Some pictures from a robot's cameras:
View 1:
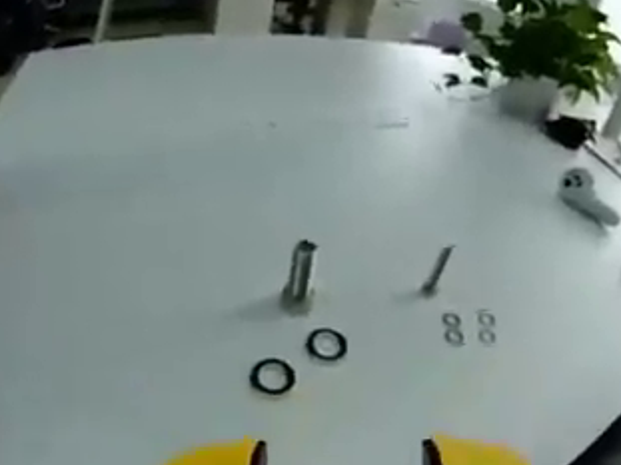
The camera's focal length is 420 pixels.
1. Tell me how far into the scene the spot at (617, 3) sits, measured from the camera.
~1799 millimetres
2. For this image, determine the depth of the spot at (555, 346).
~371 millimetres
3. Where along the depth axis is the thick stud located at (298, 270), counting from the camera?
~340 millimetres
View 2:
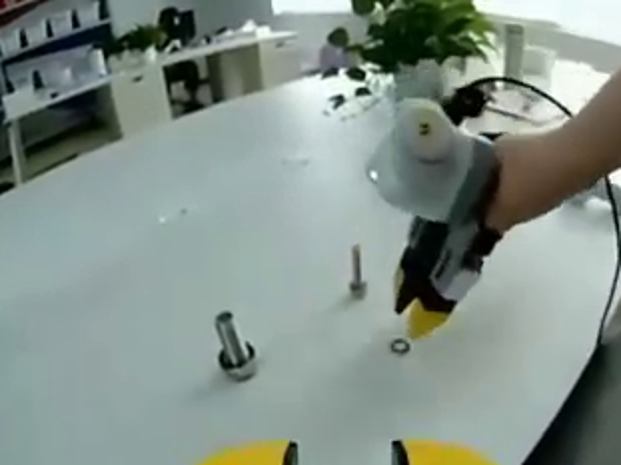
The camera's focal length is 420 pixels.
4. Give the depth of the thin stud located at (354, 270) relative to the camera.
~438 millimetres
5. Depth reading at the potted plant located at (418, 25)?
~903 millimetres
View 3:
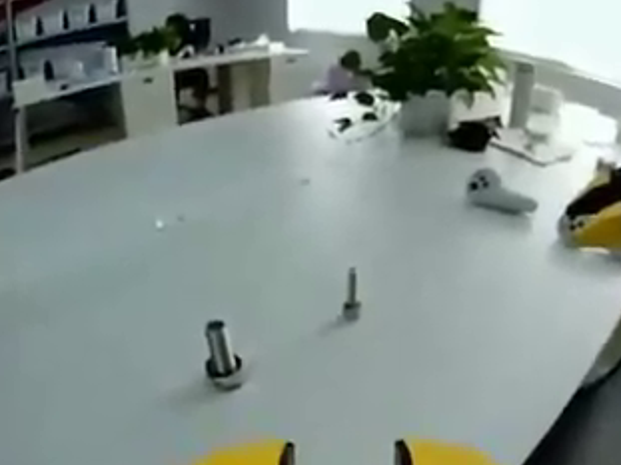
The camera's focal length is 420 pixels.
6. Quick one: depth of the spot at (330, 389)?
~364 millimetres
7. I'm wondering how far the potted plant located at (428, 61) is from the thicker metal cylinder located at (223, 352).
~864 millimetres
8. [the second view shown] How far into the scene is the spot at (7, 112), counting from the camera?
~2238 millimetres
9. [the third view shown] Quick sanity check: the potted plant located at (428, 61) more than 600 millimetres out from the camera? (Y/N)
Y
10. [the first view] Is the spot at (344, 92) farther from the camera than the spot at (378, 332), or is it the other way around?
the spot at (344, 92)
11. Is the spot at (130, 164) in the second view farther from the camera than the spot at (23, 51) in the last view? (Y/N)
N
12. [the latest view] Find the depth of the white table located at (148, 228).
~646 millimetres
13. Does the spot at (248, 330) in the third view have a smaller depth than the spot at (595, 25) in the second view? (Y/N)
Y
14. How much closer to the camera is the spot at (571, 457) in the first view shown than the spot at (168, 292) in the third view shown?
227 millimetres
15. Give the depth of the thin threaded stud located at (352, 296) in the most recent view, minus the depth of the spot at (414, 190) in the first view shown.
-113 millimetres
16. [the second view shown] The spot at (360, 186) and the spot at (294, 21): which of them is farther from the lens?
the spot at (294, 21)
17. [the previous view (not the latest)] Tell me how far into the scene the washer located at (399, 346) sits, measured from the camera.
~380 millimetres
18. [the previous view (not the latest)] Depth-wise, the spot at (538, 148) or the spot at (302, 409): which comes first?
the spot at (538, 148)
